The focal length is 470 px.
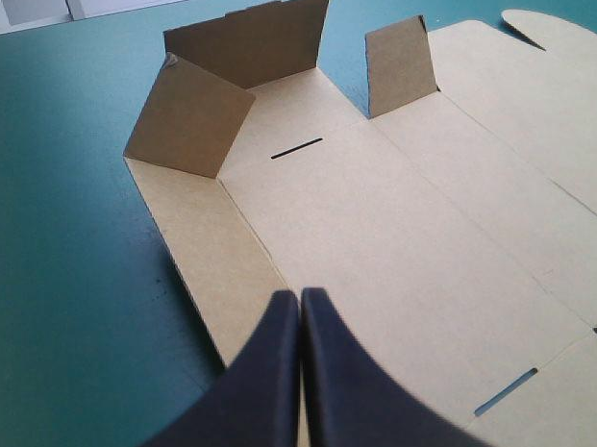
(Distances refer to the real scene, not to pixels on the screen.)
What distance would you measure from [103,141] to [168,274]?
0.613 ft

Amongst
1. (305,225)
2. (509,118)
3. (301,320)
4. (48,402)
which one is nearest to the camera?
(301,320)

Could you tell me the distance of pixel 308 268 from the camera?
0.397 meters

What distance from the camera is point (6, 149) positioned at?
18.87 inches

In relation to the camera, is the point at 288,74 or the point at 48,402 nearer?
the point at 48,402

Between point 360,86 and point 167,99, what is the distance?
0.270 m

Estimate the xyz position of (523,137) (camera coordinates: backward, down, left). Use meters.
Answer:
(-0.513, -0.092, -0.242)

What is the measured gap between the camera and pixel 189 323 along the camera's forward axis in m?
0.366

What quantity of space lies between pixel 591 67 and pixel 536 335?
417 millimetres

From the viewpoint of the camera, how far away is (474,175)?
47.4 cm

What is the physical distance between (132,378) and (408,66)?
1.379 feet

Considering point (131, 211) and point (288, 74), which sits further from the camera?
point (288, 74)

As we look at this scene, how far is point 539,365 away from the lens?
1.159 feet

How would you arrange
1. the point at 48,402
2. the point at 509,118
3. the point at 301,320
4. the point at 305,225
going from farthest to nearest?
the point at 509,118
the point at 305,225
the point at 48,402
the point at 301,320

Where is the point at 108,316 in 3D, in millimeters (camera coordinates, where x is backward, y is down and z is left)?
(-366, 71, 145)

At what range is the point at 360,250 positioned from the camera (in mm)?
411

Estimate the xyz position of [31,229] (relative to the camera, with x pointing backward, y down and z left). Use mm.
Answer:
(-417, 5, 233)

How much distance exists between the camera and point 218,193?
439mm

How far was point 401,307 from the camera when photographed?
14.88 inches

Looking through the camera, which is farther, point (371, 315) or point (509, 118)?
point (509, 118)

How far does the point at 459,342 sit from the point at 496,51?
432 mm

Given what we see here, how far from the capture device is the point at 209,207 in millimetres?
405

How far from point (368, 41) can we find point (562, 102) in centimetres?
24.6
